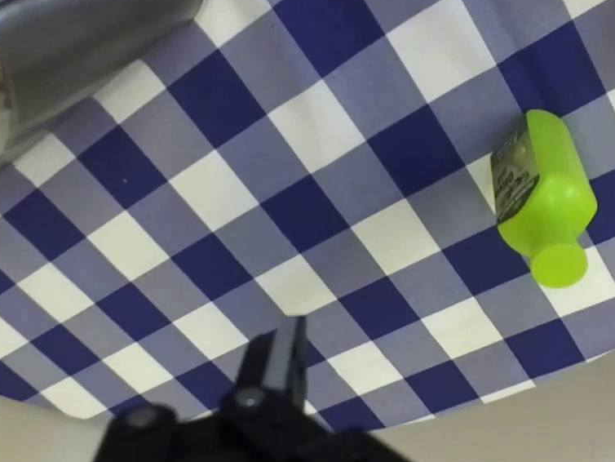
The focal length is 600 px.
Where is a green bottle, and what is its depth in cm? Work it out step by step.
Pixel: (544, 194)
Edge pixels: (496, 219), (588, 182)
Size in pixels = √((588 − 496)² + (219 − 182)²) = 99 px
Real size ≈ 4.3 cm
Depth = focal length × real size ÷ size in pixels = 600 × 4.3 ÷ 99 = 26.1 cm
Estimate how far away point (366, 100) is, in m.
0.334
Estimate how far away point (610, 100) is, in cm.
31.8
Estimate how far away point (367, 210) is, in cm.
37.6
